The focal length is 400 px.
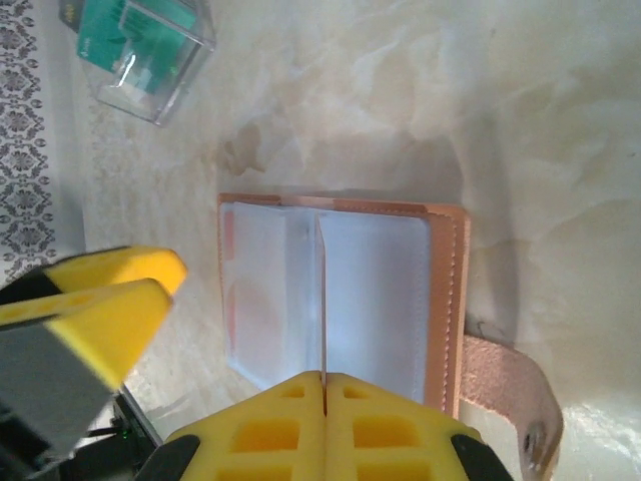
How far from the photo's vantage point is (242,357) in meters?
0.218

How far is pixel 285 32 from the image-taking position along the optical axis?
0.179m

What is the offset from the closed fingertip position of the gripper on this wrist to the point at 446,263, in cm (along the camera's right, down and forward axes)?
(3.8, -3.0, 2.8)

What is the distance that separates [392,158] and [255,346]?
0.401ft

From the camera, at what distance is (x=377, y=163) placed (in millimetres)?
146

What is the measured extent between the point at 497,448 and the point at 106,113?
485 millimetres

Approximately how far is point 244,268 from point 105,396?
86 mm

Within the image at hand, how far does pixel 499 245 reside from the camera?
0.373 ft

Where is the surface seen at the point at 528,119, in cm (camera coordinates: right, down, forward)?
(5.5, -3.3, 10.4)

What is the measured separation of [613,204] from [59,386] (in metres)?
0.177

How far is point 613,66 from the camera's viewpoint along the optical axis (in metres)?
0.089

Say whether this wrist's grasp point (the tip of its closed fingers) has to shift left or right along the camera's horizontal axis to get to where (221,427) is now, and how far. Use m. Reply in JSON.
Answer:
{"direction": "left", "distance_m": 0.017}

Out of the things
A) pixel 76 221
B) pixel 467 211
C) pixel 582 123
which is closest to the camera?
pixel 582 123

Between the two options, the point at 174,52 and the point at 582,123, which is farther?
the point at 174,52

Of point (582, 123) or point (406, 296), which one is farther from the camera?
point (406, 296)

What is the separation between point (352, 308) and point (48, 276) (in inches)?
5.74

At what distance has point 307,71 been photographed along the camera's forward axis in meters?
0.171

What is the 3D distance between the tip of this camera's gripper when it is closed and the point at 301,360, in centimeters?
9.2

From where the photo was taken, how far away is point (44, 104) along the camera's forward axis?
0.620 metres

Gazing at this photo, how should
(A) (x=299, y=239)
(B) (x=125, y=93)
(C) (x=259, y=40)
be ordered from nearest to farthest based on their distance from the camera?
(A) (x=299, y=239)
(C) (x=259, y=40)
(B) (x=125, y=93)

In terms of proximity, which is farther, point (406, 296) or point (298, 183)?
point (298, 183)

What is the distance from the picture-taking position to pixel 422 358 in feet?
0.429

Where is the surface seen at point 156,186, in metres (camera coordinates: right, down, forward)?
(-0.140, -0.049, 0.336)

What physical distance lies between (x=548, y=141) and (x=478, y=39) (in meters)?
0.037

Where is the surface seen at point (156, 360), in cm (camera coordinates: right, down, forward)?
(-16.1, 11.3, 38.5)

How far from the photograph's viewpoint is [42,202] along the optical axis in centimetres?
63.4

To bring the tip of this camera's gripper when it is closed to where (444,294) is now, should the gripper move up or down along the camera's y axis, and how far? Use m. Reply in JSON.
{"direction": "up", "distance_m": 0.020}
